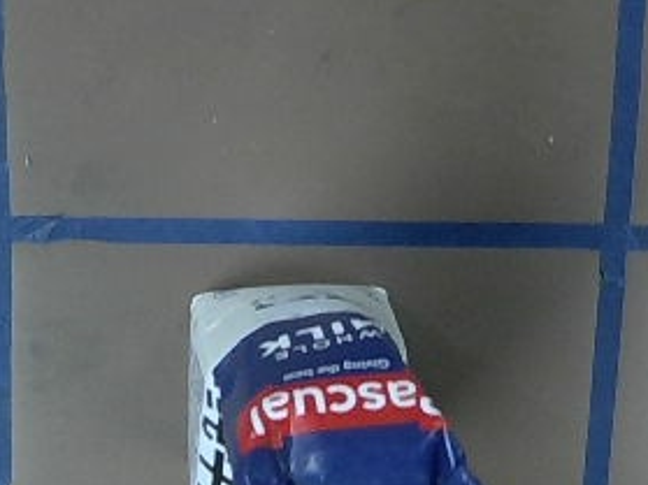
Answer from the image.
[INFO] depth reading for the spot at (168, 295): 41 centimeters
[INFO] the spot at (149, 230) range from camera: 41 centimeters
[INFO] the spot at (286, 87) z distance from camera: 40 centimeters
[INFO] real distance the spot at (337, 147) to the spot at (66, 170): 10 centimeters
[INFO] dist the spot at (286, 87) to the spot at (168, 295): 9 centimeters
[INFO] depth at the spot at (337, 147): 41 centimeters
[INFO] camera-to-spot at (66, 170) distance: 40 centimeters
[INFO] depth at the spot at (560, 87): 41 centimeters
